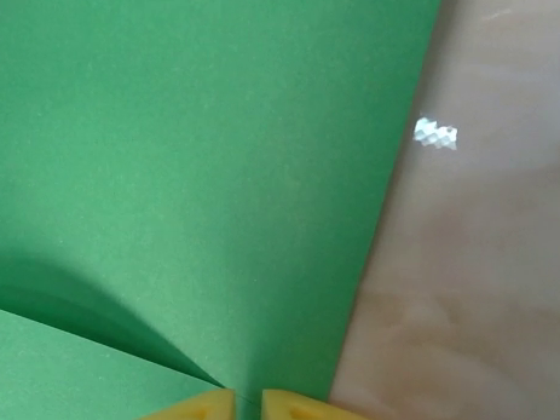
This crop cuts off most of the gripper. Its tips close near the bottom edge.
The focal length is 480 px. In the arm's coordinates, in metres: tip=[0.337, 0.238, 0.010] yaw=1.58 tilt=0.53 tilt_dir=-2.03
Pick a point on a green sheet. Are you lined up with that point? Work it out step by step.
Green sheet: pixel (160, 193)
Going straight down, the gripper lands at: (252, 410)
Gap right in the picture ≈ -0.019 m
Gap up in the picture ≈ 0.042 m
Picture right, in the arm's axes = (cos(yaw), sin(yaw)) = (cos(1.58), sin(1.58)) = (-0.009, 1.000)
Picture up, in the arm's axes = (-sin(yaw), cos(yaw)) = (-1.000, -0.009)
Move = gap right × picture right + gap up × picture up = -0.019 × (-0.009, 1.000) + 0.042 × (-1.000, -0.009) = (-0.042, -0.019) m
Target = tip + move = (0.337, 0.238) + (-0.042, -0.019) = (0.295, 0.219) m
Length of the move = √((-0.042)² + (-0.019)²) = 0.046 m
Lined up (within 0.02 m)? 0.046 ≥ 0.02, so no
